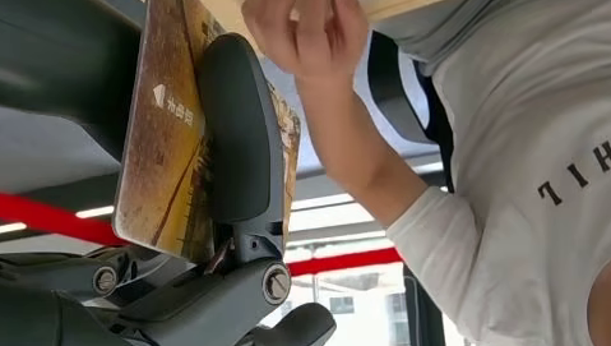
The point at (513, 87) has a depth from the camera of 79.7 centimeters.
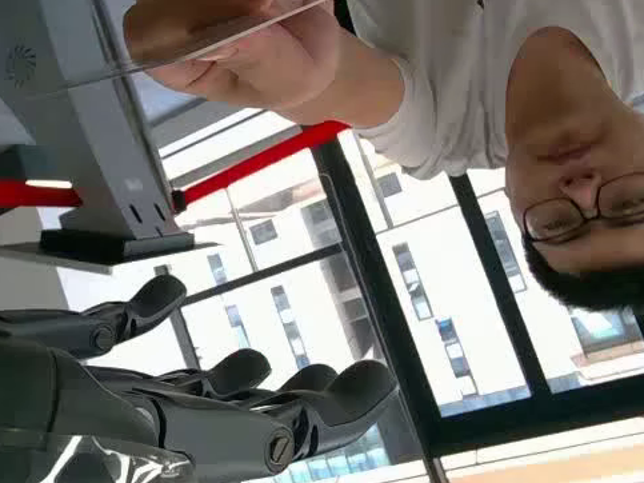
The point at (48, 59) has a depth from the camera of 120.7 centimeters.
